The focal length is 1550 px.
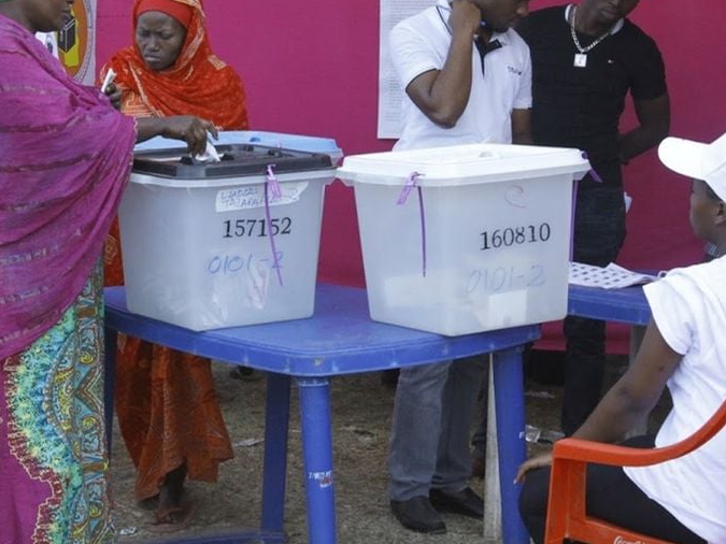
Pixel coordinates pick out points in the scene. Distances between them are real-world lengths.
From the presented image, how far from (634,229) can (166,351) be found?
107 inches

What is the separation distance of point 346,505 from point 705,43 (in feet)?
8.76

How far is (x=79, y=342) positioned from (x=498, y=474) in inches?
49.8

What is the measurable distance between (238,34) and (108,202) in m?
3.31

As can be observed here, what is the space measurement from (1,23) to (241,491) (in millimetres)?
2131

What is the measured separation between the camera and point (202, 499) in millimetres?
5184

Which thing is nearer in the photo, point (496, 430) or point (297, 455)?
point (496, 430)

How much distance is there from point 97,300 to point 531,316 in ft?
3.68

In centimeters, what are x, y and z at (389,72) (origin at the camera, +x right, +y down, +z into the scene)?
(12, -88, 681)

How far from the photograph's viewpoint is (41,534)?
3.91 metres

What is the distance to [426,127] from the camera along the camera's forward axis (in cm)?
479

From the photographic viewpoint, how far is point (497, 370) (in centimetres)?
399

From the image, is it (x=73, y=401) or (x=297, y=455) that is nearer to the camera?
(x=73, y=401)

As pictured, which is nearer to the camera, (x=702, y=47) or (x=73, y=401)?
(x=73, y=401)

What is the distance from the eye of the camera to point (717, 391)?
322cm

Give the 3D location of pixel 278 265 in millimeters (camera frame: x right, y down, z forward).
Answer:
(-208, -17, 3804)

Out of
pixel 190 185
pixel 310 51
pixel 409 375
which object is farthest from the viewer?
pixel 310 51

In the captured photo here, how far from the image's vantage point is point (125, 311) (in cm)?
405

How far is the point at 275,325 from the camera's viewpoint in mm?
3815

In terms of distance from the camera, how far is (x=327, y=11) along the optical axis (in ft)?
22.5

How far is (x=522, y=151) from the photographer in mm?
3902

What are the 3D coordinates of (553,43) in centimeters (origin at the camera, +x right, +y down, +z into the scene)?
(65, -79, 536)

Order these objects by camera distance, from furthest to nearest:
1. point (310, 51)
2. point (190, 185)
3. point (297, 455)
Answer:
1. point (310, 51)
2. point (297, 455)
3. point (190, 185)
